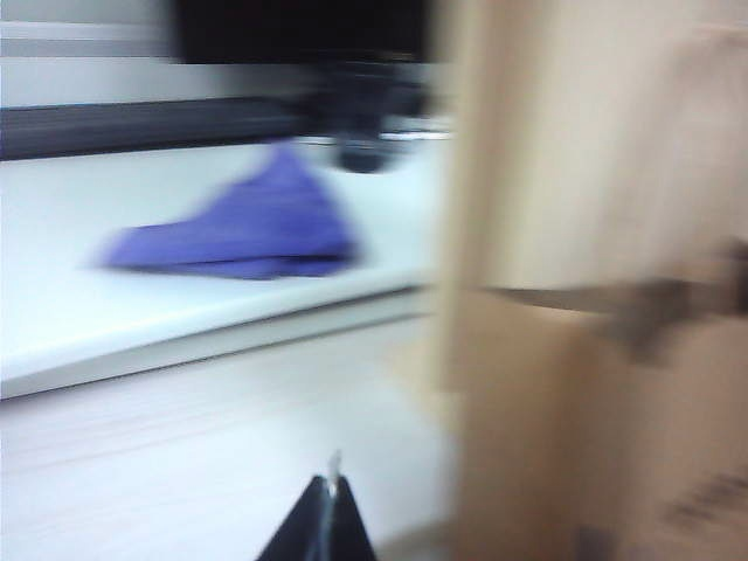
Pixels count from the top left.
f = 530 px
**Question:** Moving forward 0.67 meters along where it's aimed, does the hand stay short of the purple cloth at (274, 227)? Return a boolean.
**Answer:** False

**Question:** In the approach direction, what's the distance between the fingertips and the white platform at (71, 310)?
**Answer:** Roughly 0.202 meters

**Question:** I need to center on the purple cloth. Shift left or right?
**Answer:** Left

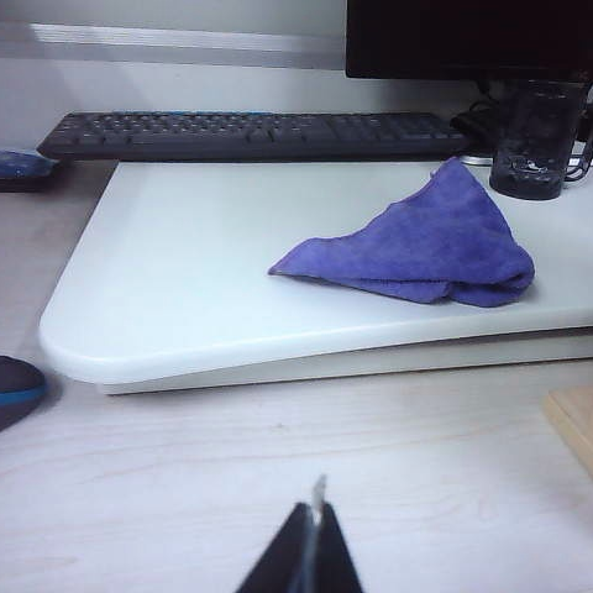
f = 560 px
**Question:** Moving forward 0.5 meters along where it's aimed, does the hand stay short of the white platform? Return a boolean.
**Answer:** False

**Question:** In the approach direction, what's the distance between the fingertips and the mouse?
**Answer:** Roughly 0.185 meters

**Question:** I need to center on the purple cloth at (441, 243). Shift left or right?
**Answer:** Right

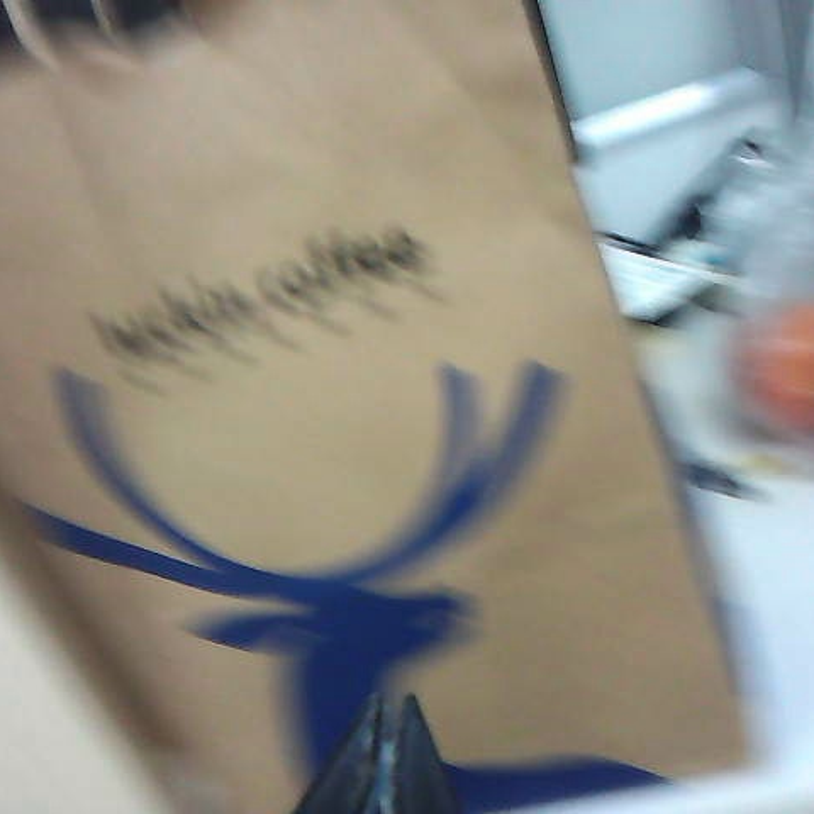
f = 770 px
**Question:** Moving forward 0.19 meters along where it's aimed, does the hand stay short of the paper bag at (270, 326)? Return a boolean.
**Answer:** False

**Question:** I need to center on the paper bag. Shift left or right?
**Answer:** Left

